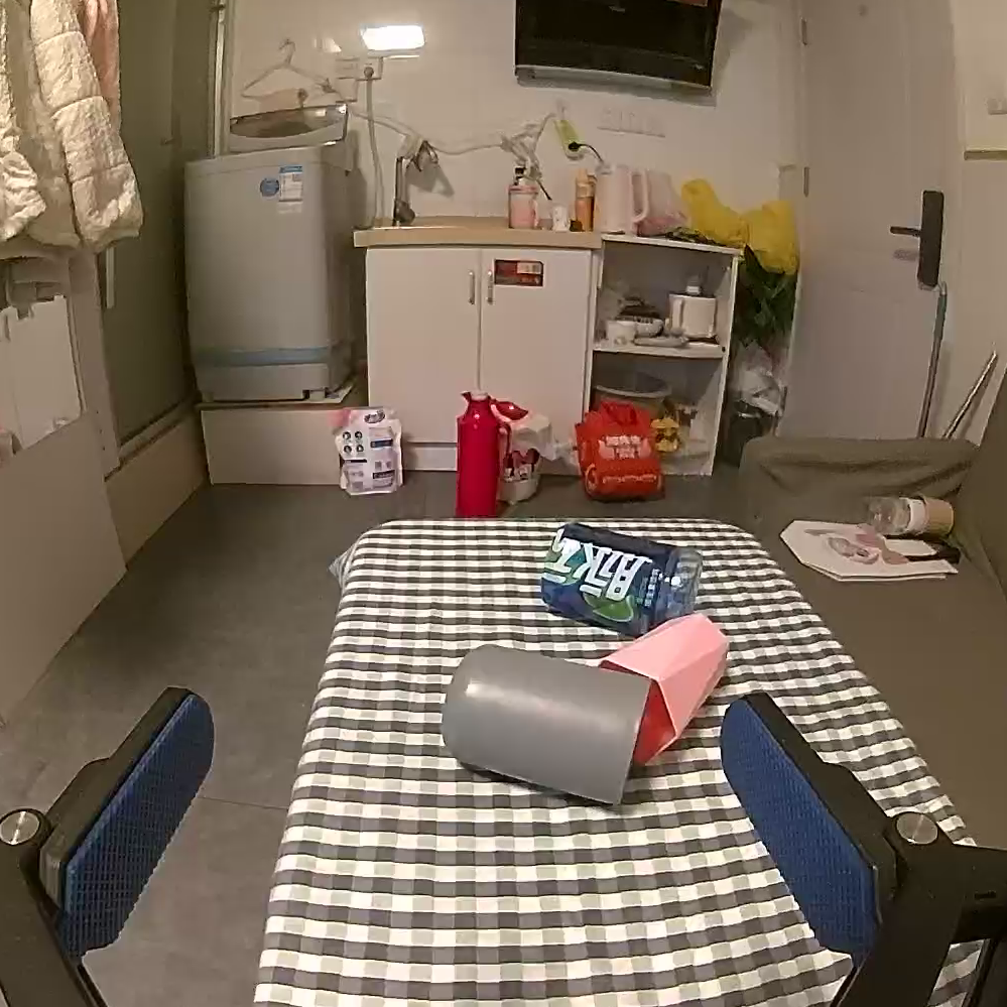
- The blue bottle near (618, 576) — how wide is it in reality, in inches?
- Approx. 2.8 in
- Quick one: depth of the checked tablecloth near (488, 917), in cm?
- Approx. 25.3 cm
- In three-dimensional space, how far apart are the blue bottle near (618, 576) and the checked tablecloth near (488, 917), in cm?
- Approx. 25.4 cm
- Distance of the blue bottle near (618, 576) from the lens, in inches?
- Approx. 17.0 in
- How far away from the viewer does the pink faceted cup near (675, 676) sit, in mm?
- Approx. 331 mm
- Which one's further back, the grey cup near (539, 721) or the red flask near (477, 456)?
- The red flask
